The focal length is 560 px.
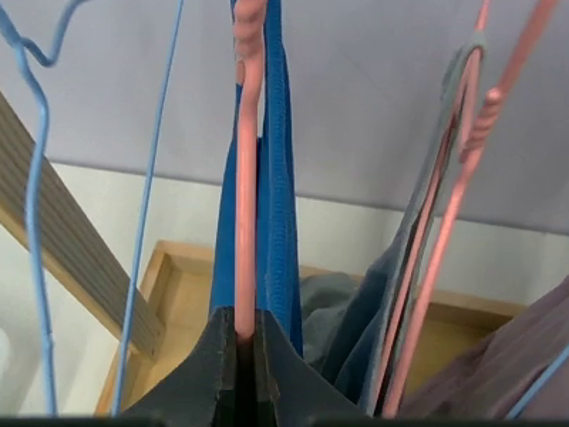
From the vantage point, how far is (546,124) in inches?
22.47

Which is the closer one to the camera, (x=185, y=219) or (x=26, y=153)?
(x=26, y=153)

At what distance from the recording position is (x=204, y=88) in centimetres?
60.7

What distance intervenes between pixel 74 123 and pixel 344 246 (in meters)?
0.378

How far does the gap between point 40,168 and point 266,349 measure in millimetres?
264

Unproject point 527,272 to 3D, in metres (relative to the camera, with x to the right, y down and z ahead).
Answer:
(0.297, 0.073, 0.697)

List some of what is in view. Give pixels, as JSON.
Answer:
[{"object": "pink hanger", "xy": [246, 114]}, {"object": "bare blue wire hanger", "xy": [33, 227]}]

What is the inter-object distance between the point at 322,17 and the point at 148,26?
0.169 meters

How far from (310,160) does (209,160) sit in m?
0.134

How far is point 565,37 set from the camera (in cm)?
48.2

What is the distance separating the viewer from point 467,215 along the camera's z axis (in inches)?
28.79

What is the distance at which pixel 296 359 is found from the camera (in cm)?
10.4

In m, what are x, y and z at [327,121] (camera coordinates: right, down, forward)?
(0.047, -0.100, 0.622)

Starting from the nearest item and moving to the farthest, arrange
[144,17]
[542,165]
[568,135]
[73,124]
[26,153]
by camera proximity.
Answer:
[26,153], [144,17], [568,135], [542,165], [73,124]

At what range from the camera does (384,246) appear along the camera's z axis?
71.7 centimetres

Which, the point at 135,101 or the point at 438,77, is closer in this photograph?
the point at 438,77

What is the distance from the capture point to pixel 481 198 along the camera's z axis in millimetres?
696

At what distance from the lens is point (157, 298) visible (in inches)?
25.38
